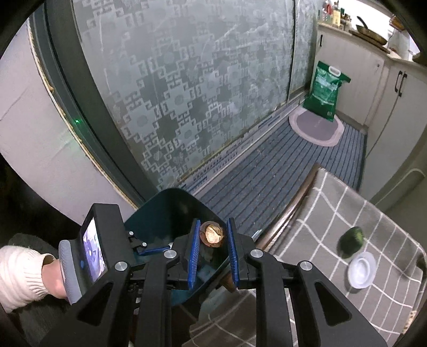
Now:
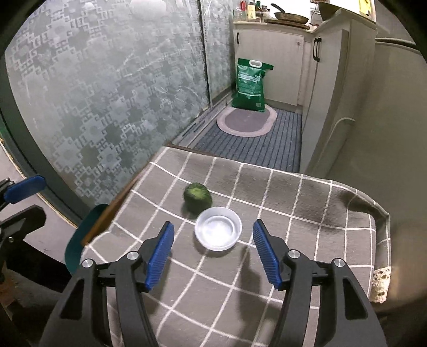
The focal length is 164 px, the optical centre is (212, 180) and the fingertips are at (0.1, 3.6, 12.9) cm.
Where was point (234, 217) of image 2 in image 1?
[372, 262]
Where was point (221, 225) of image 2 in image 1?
[361, 266]
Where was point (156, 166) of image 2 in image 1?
[321, 195]
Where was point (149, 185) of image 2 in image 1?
[315, 216]
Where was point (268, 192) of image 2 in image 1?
[388, 243]
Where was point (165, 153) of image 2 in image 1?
[326, 180]
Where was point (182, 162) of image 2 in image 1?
[339, 196]
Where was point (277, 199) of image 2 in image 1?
[390, 248]
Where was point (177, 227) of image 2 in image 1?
[334, 265]
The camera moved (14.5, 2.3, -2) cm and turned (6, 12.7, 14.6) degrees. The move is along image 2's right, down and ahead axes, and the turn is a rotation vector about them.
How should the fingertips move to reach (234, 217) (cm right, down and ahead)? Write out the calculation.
In image 1: (372, 262)
Lens distortion: too large to triangulate
Depth by eye: about 14.3 cm
Right of the camera = (x - centre x) * depth / focal length = (234 - 212) * 14.3 / 164 = 1.9 cm
Down from the camera = (y - centre y) * depth / focal length = (217 - 180) * 14.3 / 164 = 3.2 cm
Offset = (right, down, depth) - fingertips = (1.9, 3.2, 14.3) - (0.1, 3.6, 12.9) = (1.8, -0.4, 1.4) cm
Between the fingers? maybe
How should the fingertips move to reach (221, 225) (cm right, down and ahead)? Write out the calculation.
In image 1: (361, 266)
Lens distortion: too large to triangulate
Depth by eye: about 14.4 cm
Right of the camera: about 0.7 cm
Down from the camera: about 4.1 cm
Offset = (right, down, depth) - fingertips = (0.7, 4.1, 14.4) - (0.1, 3.6, 12.9) = (0.6, 0.5, 1.5) cm
Between the fingers? maybe
